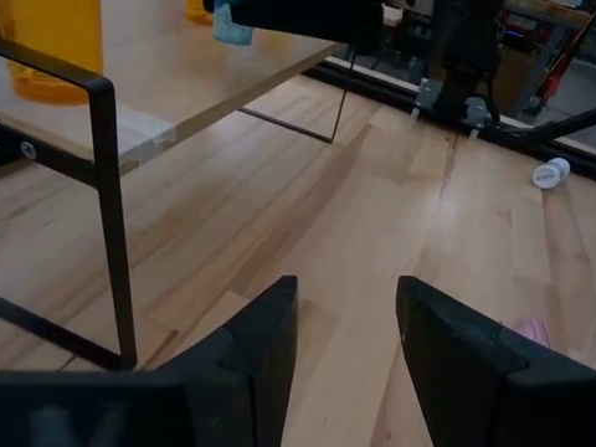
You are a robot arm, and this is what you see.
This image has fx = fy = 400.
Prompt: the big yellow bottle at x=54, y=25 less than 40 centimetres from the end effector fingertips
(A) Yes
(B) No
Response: A

